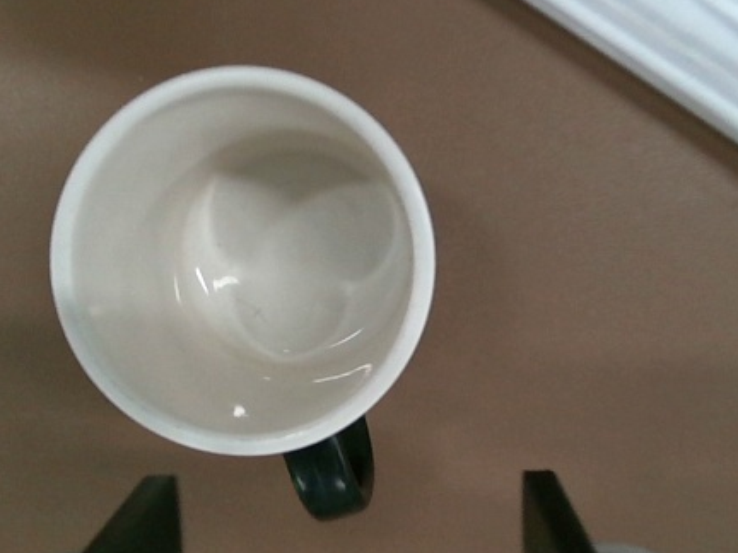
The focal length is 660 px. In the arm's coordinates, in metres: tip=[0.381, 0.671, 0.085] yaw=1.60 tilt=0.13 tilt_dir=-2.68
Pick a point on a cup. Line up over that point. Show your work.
Cup: at (243, 238)
Spot straight below the gripper: (377, 409)
Error right in the picture: about -0.042 m
Error up in the picture: about 0.063 m
Picture right, in the arm's axes = (cos(yaw), sin(yaw)) = (cos(1.60), sin(1.60)) = (-0.029, 1.000)
Picture up, in the arm's axes = (-sin(yaw), cos(yaw)) = (-1.000, -0.029)
Move = error right * picture right + error up * picture up = -0.042 * (-0.029, 1.000) + 0.063 * (-1.000, -0.029) = (-0.062, -0.044) m
New position = tip + move = (0.381, 0.671) + (-0.062, -0.044) = (0.319, 0.627) m
Distance to move = sqrt((-0.062)^2 + (-0.044)^2) = 0.076 m
Lined up before moving (within 0.02 m)? 0.076 >= 0.02, so no
